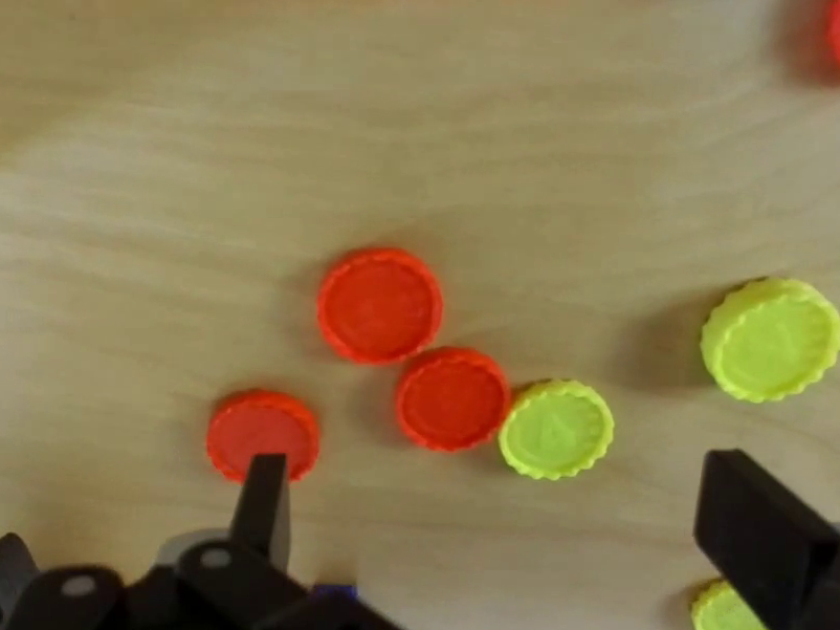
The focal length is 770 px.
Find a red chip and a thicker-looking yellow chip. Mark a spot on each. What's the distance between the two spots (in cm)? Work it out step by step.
Red chip: at (452, 400), depth ≈ 21.1 cm
Thicker-looking yellow chip: at (773, 342), depth ≈ 19.7 cm
Gap across the image ≈ 8.2 cm
Depth gap = 21.1 - 19.7 = 1.4 cm
Distance = sqrt(gap across the image^2 + depth gap^2) = sqrt(8.2^2 + 1.4^2) = 8.3 cm
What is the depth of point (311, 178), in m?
0.181
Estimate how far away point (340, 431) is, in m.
0.224
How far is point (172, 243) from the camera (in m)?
0.190
